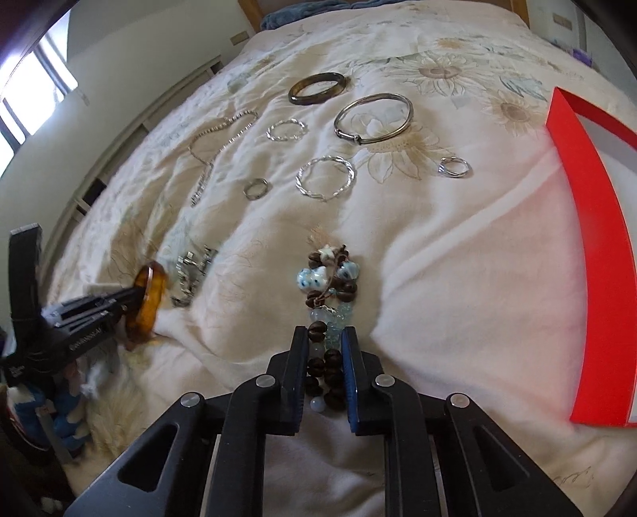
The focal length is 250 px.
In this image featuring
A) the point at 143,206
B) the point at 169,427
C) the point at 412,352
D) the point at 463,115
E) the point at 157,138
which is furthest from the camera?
the point at 157,138

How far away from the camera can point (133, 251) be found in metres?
0.213

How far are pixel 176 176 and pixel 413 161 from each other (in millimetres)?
257

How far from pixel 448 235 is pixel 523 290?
0.047 m

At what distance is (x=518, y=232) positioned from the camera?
3.74 inches

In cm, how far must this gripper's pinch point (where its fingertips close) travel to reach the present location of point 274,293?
3.7

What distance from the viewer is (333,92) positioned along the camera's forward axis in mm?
228

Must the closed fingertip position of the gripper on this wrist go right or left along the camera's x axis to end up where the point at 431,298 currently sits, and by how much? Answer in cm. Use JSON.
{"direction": "right", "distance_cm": 4.6}

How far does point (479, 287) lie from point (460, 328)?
0.068 feet

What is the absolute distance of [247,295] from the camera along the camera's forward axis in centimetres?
13.1

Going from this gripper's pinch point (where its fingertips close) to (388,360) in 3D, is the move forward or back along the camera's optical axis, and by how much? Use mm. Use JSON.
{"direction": "back", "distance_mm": 34}

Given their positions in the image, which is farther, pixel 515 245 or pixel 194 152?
pixel 194 152

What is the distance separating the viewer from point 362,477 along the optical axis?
0.246ft

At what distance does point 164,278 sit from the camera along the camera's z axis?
6.81 inches

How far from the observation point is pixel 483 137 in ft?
0.418

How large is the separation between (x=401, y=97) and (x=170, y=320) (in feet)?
0.829

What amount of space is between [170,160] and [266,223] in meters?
0.233

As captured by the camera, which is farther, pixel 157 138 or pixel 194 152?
pixel 157 138

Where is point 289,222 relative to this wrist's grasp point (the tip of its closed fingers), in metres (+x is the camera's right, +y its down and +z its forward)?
(-0.023, -0.066, 0.018)

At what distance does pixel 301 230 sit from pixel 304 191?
3.1 centimetres

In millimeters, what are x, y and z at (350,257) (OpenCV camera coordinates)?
(13, -7, 127)

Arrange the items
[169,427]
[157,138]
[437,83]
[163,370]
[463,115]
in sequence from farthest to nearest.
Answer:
[157,138], [437,83], [463,115], [163,370], [169,427]

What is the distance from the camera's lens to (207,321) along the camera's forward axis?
12.7cm

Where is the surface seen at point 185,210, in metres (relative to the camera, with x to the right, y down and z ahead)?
(-0.140, -0.060, 0.214)

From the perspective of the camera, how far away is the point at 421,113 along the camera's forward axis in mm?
158

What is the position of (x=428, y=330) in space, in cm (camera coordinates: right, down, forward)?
(4.4, 2.5, 9.4)

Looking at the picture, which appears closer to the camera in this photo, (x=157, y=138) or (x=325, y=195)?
(x=325, y=195)
